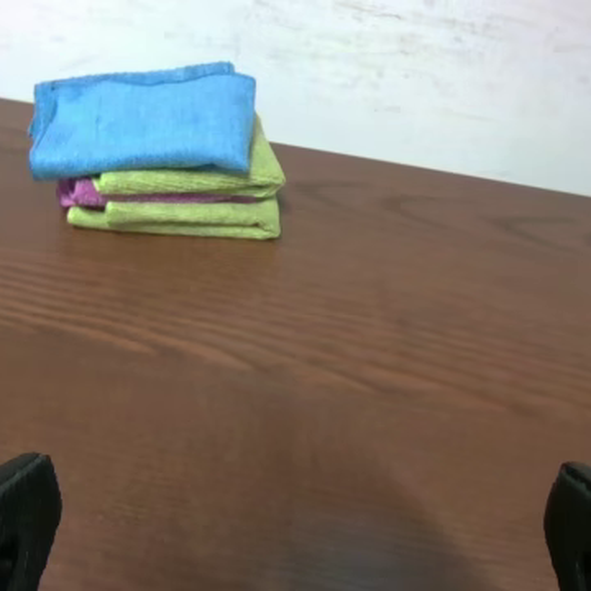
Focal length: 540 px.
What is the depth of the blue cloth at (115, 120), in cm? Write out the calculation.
Physical size ~ 17.1 cm
Edge pixels: (32, 124), (253, 116)
Size in the image = sqrt((253 - 32)**2 + (124 - 116)**2) = 221 px
Distance = focal length * physical size / size in the image = 540 * 17.1 / 221 = 41.8 cm
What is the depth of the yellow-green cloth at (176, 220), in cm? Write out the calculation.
Physical size ~ 16.0 cm
Edge pixels: (74, 225), (278, 217)
Size in the image = sqrt((278 - 74)**2 + (225 - 217)**2) = 204 px
Distance = focal length * physical size / size in the image = 540 * 16.0 / 204 = 42.4 cm
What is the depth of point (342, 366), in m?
0.342
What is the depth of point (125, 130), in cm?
40.0
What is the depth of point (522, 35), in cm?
55.0
